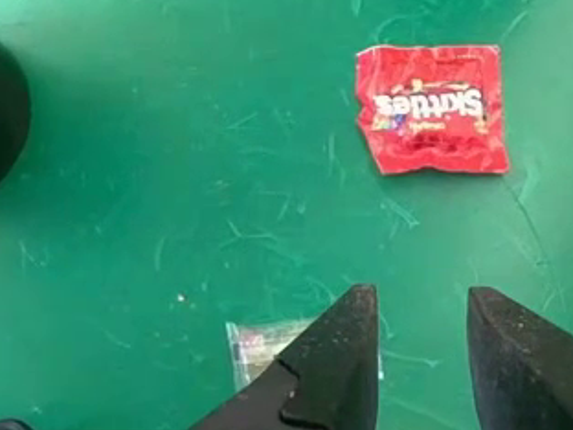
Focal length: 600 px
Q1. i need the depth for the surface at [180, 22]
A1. Roughly 34.9 cm from the viewpoint.

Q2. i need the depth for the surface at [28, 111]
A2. Roughly 35.4 cm from the viewpoint.

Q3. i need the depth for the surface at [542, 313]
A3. Roughly 29.4 cm from the viewpoint.

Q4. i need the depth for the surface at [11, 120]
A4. Roughly 33.8 cm from the viewpoint.

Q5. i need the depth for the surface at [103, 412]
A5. Roughly 32.5 cm from the viewpoint.

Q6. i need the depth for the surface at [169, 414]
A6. Roughly 31.9 cm from the viewpoint.

